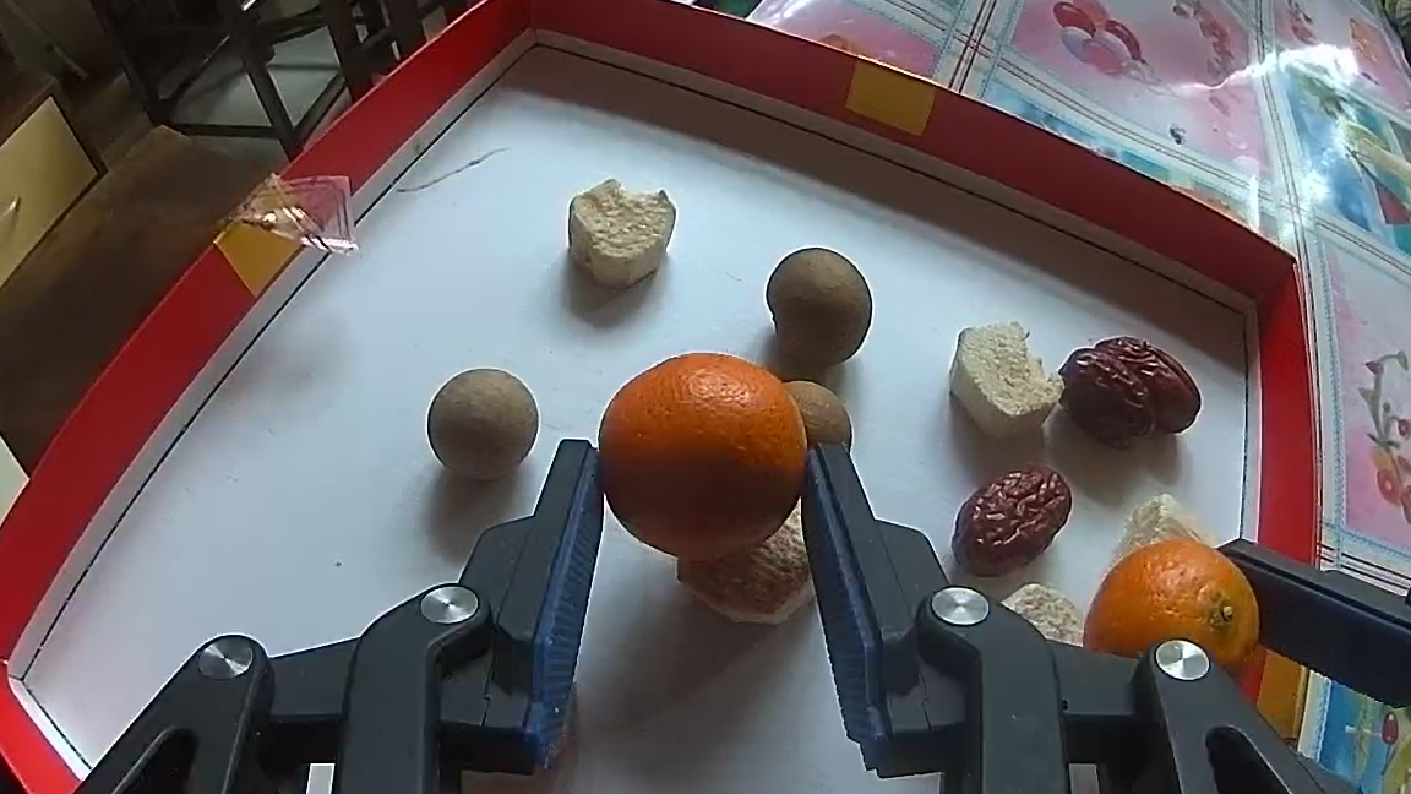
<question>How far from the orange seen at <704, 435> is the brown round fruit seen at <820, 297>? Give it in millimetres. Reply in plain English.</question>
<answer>The Euclidean distance from the brown round fruit seen at <820, 297> to the orange seen at <704, 435> measures 61 millimetres.</answer>
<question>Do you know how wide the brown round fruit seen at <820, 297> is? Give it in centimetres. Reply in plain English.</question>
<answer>Measured across, the brown round fruit seen at <820, 297> comes to 2.2 centimetres.</answer>
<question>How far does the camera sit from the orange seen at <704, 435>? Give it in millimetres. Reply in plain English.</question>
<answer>Measured from the camera, the orange seen at <704, 435> is 109 millimetres away.</answer>
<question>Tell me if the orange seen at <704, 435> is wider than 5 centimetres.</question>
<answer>nope</answer>
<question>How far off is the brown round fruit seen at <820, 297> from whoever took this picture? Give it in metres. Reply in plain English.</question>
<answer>The brown round fruit seen at <820, 297> is at a depth of 0.161 metres.</answer>
